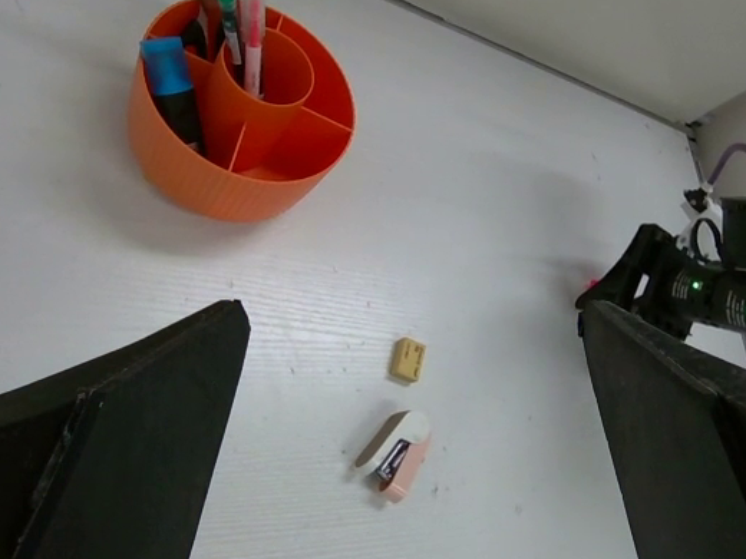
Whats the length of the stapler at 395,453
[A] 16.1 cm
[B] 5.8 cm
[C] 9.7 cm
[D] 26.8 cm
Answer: [B]
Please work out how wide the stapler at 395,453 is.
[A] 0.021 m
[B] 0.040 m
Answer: [B]
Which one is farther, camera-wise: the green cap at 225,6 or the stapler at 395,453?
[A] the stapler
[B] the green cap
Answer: [A]
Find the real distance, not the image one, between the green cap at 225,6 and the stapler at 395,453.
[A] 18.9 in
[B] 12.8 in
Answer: [B]
